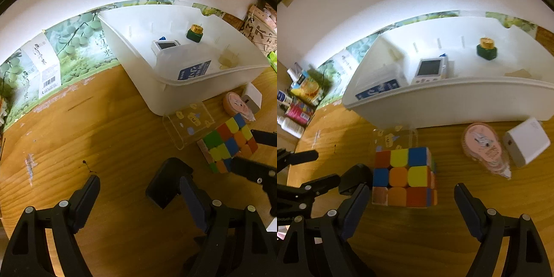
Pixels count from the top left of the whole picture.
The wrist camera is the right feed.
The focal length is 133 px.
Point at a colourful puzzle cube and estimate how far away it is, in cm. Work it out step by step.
Position in the image: (404, 177)
Edge pixels: (404, 149), (404, 206)
Size in pixels = 206 - 149 = 57 px
Physical size ≈ 5.2 cm
Distance from the camera = focal length × physical size / size in pixels = 133 × 5.2 / 57 = 12.1 cm
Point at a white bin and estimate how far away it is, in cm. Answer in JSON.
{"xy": [453, 106], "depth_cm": 13.2}
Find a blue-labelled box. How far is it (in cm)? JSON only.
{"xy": [378, 88], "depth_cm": 12.7}
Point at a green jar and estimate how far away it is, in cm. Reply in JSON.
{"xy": [486, 49], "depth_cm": 17.7}
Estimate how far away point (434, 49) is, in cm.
25.4
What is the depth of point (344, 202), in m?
0.083
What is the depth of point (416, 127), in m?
0.183
